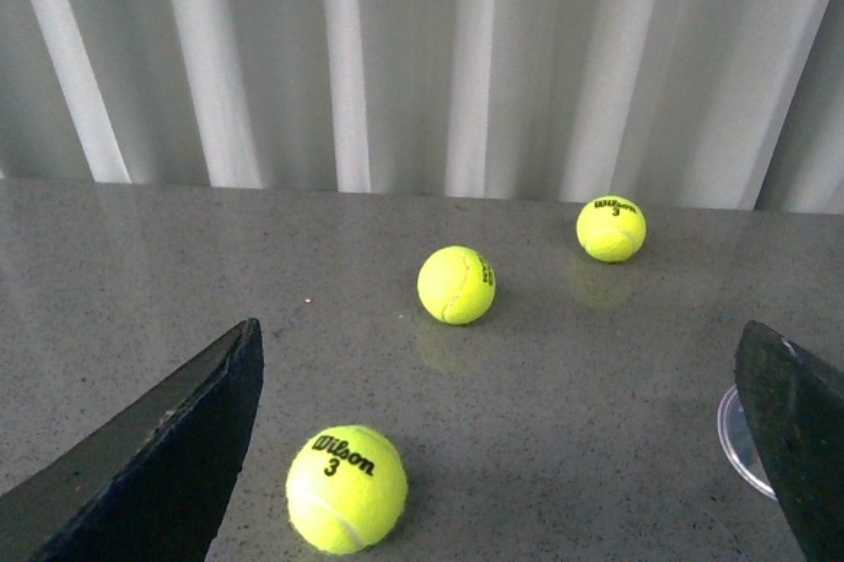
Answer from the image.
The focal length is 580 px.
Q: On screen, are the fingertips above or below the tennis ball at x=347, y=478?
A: above
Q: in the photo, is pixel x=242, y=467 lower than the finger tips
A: yes
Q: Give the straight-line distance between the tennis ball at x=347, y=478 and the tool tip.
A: 0.245 metres
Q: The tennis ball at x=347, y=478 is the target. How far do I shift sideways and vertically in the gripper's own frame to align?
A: 0.059 metres left, then 0.204 metres down
